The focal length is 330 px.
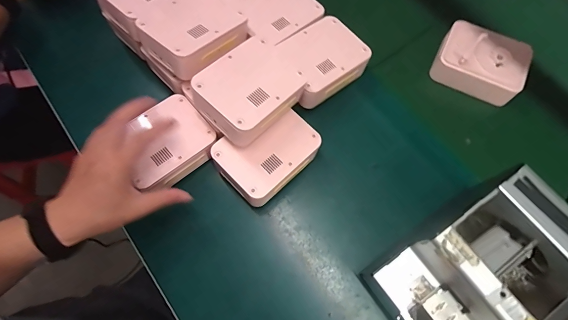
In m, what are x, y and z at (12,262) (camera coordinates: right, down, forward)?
(-0.290, 0.110, 0.354)

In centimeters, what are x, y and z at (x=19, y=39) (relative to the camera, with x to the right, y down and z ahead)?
(-44.8, -20.5, 56.2)

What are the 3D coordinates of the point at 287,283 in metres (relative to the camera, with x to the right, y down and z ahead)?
(0.004, 0.166, 0.447)

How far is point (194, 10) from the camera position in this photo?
1.525 ft

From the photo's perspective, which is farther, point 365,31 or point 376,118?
point 365,31

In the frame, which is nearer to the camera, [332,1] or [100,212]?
[100,212]

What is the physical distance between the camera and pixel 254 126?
391mm

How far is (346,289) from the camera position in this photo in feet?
1.410

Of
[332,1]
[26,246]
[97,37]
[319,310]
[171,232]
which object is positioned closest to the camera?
[26,246]

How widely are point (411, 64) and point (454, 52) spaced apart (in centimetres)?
6.5

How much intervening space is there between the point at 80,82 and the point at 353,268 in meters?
0.612

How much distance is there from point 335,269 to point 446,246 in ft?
0.559

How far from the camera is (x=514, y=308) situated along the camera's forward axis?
285 millimetres

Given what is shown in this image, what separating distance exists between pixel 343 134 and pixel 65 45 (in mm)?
526

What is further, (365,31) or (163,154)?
(365,31)

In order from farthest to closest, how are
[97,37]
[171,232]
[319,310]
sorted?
1. [97,37]
2. [171,232]
3. [319,310]

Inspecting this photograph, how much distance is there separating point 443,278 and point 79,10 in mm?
681

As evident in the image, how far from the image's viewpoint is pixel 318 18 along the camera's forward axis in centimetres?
51.3

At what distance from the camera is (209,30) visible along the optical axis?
1.446 ft

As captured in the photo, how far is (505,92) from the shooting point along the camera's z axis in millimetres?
496

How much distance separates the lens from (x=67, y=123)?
26.90 inches

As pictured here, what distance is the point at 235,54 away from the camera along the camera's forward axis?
429mm

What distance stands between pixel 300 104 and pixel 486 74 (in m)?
0.281
